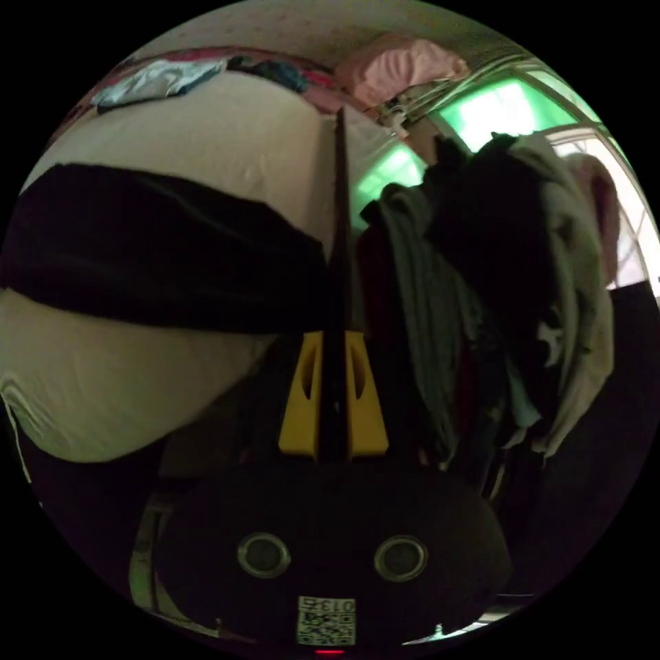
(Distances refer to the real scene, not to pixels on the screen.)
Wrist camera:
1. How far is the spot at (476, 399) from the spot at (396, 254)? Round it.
18 cm.
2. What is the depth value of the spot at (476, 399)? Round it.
16 cm.
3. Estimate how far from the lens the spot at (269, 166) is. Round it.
24 cm.
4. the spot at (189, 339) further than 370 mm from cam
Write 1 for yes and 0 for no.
0
